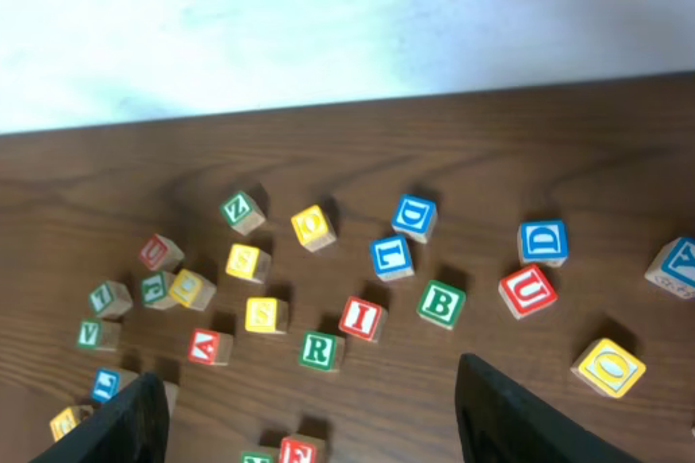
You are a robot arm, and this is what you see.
Along the tool's pointing axis, how far past the tip is the cube at (528, 295)? -> Approximately 21.1 cm
how far is the green block at (442, 302) in front of gripper along the direction its pointing -> Approximately 22.6 cm
Quick sanity check: is the yellow block at (241, 264) closer than 80 cm to the end effector tips? -> Yes
How far does the green block at (442, 302) sit to either side of the jaws? -> 11.3 cm right
Which side would I find the cube at (528, 295) on relative to my fingers, left or right? -> Right
